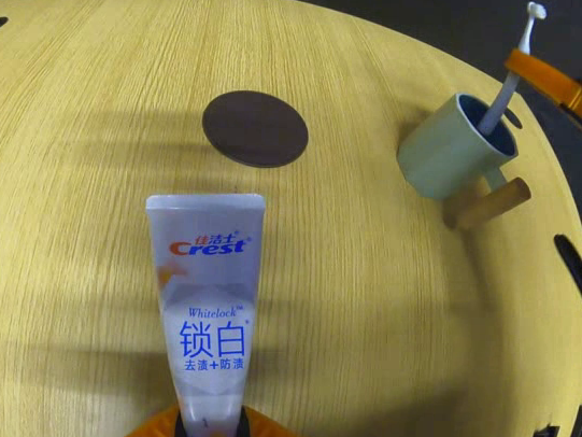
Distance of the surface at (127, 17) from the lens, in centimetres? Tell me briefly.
The range from the camera to the surface at (127, 17) is 36.8 centimetres.
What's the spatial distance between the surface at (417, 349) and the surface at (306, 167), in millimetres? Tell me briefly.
distance from the surface at (417, 349) to the surface at (306, 167) is roughly 229 millimetres
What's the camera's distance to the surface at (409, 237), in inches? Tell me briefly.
Measured from the camera, the surface at (409, 237) is 13.8 inches away.
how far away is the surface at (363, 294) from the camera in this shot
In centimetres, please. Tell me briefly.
The surface at (363, 294) appears at a camera distance of 30.2 centimetres.
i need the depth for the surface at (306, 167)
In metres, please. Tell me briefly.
The distance between the lens and the surface at (306, 167) is 0.340 metres.
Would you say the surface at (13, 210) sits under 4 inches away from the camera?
no
